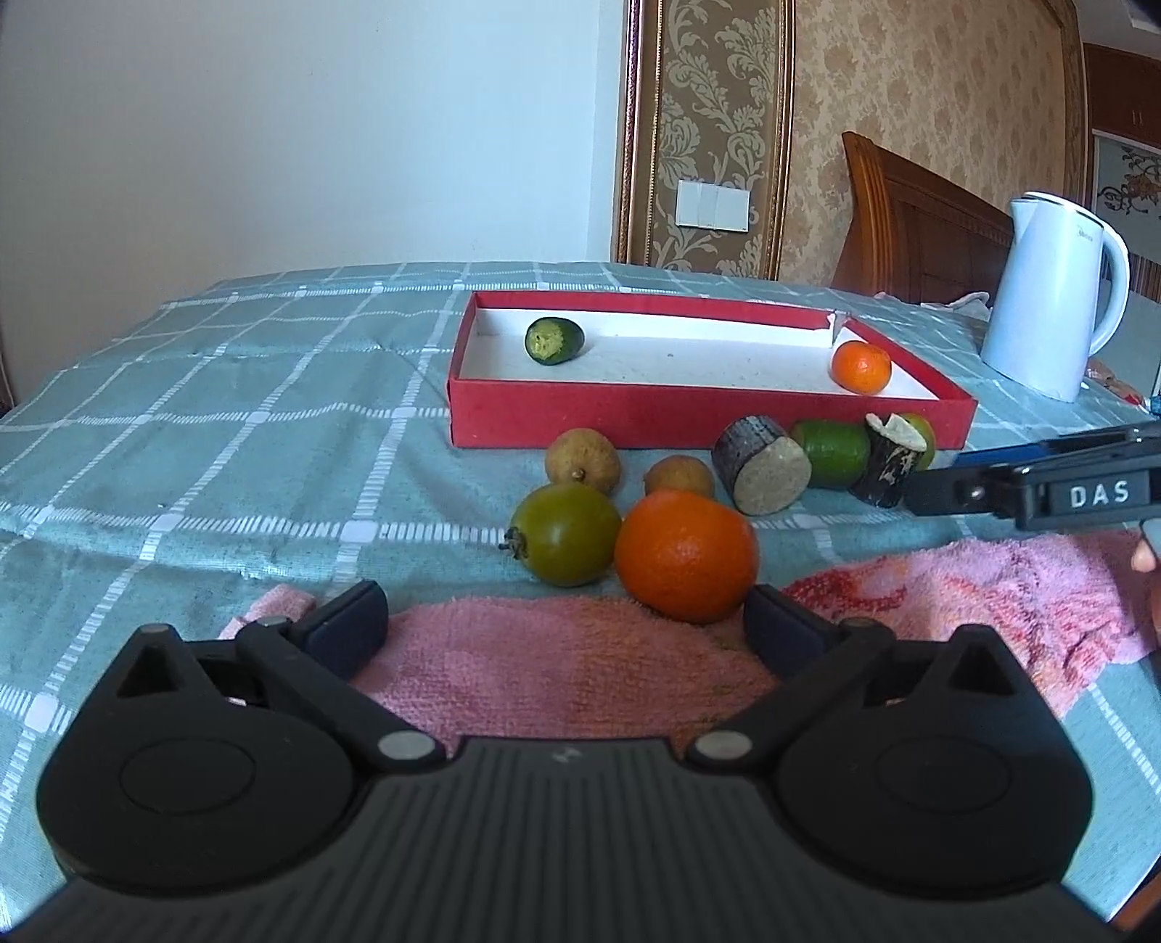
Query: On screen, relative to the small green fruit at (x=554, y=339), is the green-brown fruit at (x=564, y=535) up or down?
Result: Down.
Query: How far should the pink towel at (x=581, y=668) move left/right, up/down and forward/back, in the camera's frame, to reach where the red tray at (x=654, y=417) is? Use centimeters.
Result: Right by 4 centimetres / up by 7 centimetres / forward by 13 centimetres.
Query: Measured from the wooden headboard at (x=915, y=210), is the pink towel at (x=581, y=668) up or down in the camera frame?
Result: Down.
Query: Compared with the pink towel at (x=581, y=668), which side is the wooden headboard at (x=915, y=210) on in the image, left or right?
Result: Right.
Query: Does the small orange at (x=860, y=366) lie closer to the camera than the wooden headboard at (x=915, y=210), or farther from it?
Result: Closer.
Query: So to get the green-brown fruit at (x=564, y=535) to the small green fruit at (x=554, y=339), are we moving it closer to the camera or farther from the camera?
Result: Farther.
